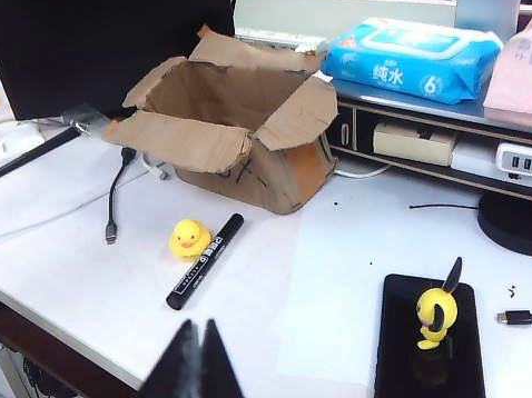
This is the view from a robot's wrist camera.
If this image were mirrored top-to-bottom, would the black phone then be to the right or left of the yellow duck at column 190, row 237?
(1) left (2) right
(2)
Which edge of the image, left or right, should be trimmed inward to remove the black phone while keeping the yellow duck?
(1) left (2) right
(2)
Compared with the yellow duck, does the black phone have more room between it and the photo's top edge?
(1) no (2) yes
(2)
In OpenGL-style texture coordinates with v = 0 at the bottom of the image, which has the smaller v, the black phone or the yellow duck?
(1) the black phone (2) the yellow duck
(1)
